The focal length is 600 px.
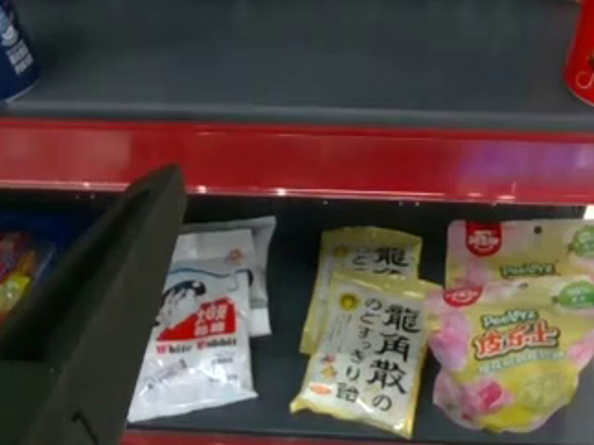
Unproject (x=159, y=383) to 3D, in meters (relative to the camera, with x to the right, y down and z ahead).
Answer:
(-0.145, 0.175, 0.689)

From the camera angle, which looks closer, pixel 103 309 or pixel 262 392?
pixel 103 309

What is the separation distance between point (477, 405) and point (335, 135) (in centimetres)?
37.9

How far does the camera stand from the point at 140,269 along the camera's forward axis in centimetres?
10.9

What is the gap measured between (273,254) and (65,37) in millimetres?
438

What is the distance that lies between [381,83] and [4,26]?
211 millimetres

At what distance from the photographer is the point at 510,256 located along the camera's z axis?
1.815 feet

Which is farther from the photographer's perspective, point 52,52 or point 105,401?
point 52,52

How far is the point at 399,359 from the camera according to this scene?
66.9 cm

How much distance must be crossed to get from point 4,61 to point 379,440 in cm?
48.4

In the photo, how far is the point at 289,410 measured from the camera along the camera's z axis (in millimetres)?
666

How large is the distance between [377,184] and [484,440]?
40.1 cm

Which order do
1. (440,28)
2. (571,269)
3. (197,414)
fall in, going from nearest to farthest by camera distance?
(440,28) → (571,269) → (197,414)

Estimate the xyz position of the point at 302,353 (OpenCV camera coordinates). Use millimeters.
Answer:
(11, 152, 710)

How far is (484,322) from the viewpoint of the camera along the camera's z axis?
0.54 m

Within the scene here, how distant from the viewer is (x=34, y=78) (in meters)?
0.38

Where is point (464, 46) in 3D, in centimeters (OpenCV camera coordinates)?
(10.7, -11.1, 37.3)

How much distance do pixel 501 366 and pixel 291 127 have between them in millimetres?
355

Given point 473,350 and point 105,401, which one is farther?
point 473,350

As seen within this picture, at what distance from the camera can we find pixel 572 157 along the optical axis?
0.31m

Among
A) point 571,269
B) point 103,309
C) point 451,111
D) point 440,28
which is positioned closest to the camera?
point 103,309

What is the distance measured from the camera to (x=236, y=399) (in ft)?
2.22

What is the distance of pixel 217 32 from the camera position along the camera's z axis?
16.30 inches
